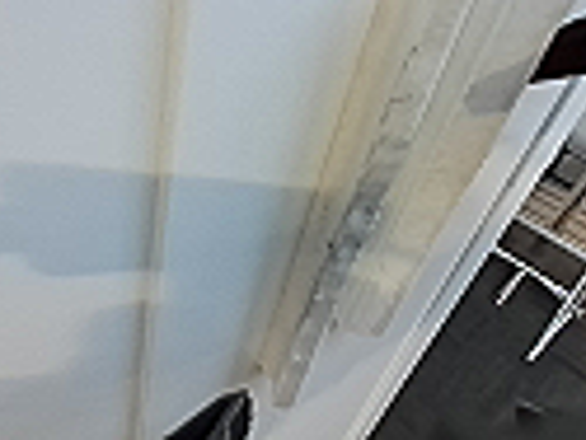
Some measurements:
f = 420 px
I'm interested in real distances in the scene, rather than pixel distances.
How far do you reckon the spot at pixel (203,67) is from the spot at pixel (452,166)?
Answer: I get 13.5 cm.
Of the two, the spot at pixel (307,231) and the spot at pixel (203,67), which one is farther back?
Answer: The spot at pixel (307,231), by depth.
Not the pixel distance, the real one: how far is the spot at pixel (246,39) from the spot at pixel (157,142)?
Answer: Somewhere around 3.5 cm.
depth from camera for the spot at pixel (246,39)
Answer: Close to 11.0 cm.
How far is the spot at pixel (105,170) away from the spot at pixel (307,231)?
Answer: About 9.5 cm.
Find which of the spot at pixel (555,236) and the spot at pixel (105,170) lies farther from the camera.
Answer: The spot at pixel (555,236).
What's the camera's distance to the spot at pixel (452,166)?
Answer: Looks like 19.9 cm.
